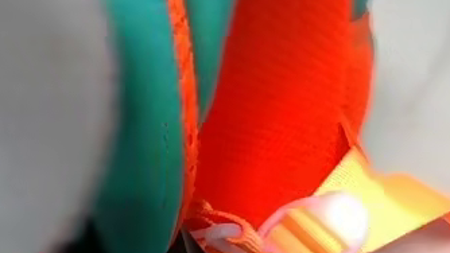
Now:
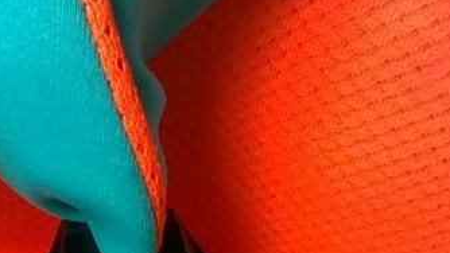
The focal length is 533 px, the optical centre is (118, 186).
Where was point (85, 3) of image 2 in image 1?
moved
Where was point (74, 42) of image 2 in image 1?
moved
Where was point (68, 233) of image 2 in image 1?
on the gripper
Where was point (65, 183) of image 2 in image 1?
moved
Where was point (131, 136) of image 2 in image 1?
moved
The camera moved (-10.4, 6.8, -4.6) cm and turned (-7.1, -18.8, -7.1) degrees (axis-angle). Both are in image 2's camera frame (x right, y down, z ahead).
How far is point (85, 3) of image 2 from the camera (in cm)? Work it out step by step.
Match in image 1: it moved, so can't triangulate
Depth: about 7.1 cm
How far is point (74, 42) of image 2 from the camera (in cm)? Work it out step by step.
Match in image 1: it moved, so can't triangulate
Depth: about 7.2 cm
